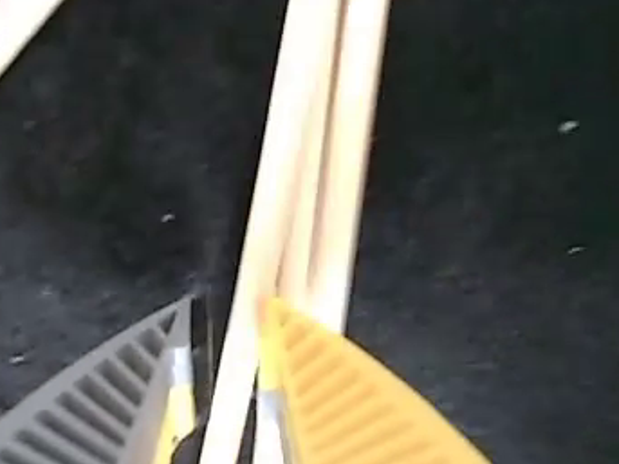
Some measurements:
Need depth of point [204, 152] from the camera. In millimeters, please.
About 115 millimeters.
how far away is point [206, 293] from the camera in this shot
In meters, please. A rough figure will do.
About 0.13 meters.
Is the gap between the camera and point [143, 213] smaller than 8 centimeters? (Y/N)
N.
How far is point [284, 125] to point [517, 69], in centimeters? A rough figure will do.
About 3 centimeters.
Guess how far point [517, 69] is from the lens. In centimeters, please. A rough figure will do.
About 11 centimeters.
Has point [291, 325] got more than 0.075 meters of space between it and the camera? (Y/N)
Y.
